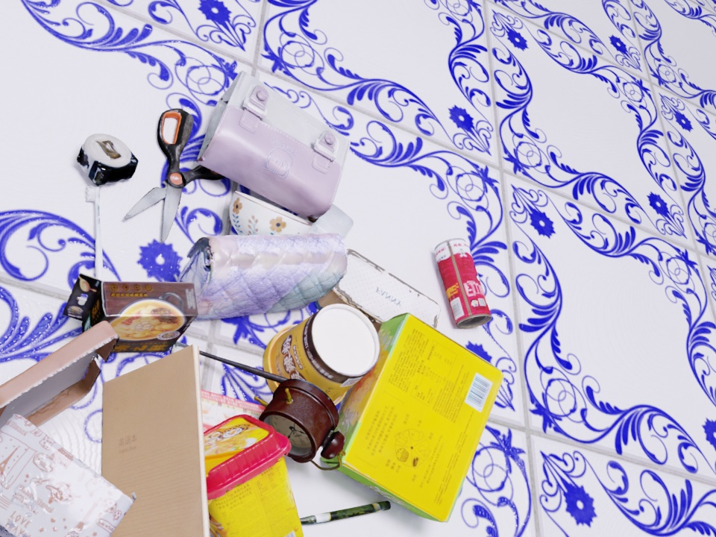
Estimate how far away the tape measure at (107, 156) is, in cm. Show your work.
Opposite edges: (76, 159), (137, 160)
Physical span across the line of sight ≈ 8.0 cm
Span in pixels = √((137 − 76)² + (160 − 159)²) = 61 px
Focal length ≈ 680 px
Depth = focal length × physical span ÷ span in pixels = 680 × 8.0 ÷ 61 = 89.2 cm
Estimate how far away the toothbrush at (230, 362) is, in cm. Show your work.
Opposite edges: (175, 343), (284, 381)
Physical span across the line of sight ≈ 13.8 cm
Span in pixels = √((284 − 175)² + (381 − 343)²) = 115 px
Depth = focal length × physical span ÷ span in pixels = 680 × 13.8 ÷ 115 = 81.6 cm
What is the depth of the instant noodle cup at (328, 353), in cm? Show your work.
Opposite edges: (283, 329), (371, 369)
Physical span across the line of sight ≈ 12.0 cm
Span in pixels = √((371 − 283)² + (369 − 329)²) = 97 px
Depth = focal length × physical span ÷ span in pixels = 680 × 12.0 ÷ 97 = 84.1 cm
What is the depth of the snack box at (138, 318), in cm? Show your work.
Opposite edges: (65, 307), (196, 317)
Physical span across the line of sight ≈ 14.8 cm
Span in pixels = √((196 − 65)² + (317 − 307)²) = 131 px
Depth = focal length × physical span ÷ span in pixels = 680 × 14.8 ÷ 131 = 76.8 cm
